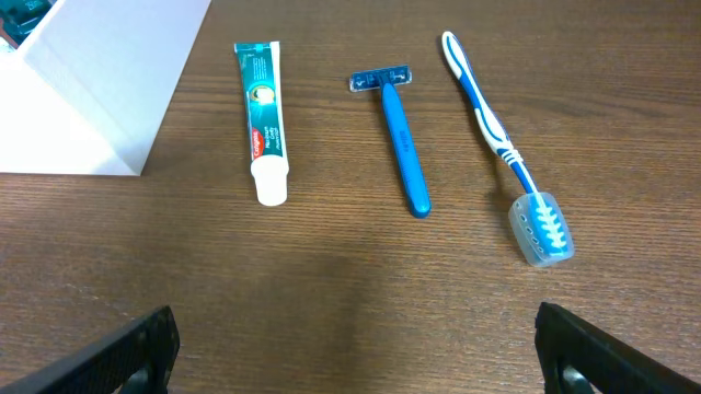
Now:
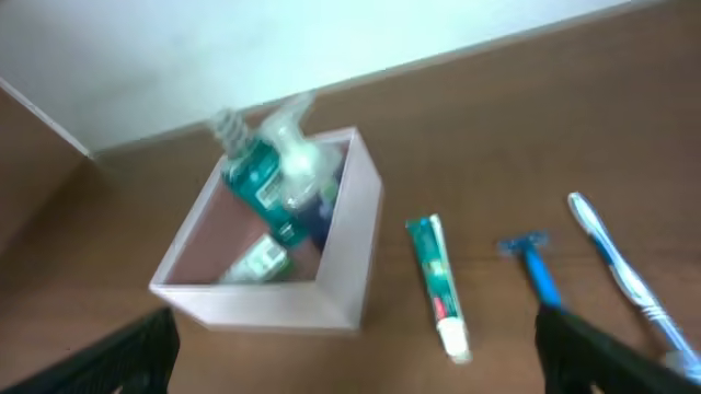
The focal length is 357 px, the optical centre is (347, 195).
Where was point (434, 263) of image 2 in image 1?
[262, 91]
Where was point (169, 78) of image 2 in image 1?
out of view
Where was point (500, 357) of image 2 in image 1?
[330, 209]
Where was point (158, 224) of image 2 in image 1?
out of view
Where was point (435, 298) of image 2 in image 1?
[254, 132]
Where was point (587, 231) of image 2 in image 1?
[456, 74]
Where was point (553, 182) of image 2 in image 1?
[429, 18]
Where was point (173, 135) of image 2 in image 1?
out of view
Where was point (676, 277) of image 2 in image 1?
[536, 125]
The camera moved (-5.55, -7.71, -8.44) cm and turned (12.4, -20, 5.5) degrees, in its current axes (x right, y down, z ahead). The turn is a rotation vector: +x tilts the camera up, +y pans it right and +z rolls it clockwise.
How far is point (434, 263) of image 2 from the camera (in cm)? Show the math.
In image 1: (262, 91)
Lens distortion: small
Without the rotation = (262, 91) rotated by (-12.4, 20, -5.5) degrees = (384, 175)
Shift in y = 175 - 263 = -88 px
Pixels from centre = 175 - 195 = -20 px
Depth = (focal length * move down - pixels from centre * move ahead) / shift = (357 * (-7.71) - (-20) * (-8.44)) / (-88) = (-2752.47 - 168.8) / (-88) = -2921.27 / (-88) = 33.2 cm
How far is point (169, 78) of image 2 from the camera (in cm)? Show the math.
In image 1: out of view, so can't triangulate
Depth by eye: about 75.0 cm
